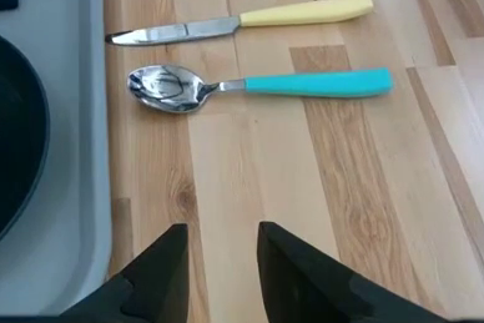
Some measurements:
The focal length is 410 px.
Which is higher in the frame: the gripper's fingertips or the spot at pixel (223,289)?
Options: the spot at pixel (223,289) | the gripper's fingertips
the gripper's fingertips
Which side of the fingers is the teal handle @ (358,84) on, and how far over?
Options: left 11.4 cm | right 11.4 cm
right 11.4 cm
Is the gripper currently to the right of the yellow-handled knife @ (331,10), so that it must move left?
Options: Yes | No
No
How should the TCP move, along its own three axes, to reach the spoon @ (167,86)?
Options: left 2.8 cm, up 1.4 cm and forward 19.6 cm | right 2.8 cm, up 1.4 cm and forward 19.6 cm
left 2.8 cm, up 1.4 cm and forward 19.6 cm
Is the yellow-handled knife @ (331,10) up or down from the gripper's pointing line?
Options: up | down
up
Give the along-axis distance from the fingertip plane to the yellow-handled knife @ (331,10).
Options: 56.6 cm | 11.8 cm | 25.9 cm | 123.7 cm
25.9 cm
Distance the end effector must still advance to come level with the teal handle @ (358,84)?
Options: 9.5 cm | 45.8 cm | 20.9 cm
20.9 cm
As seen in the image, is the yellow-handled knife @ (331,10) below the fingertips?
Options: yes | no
no
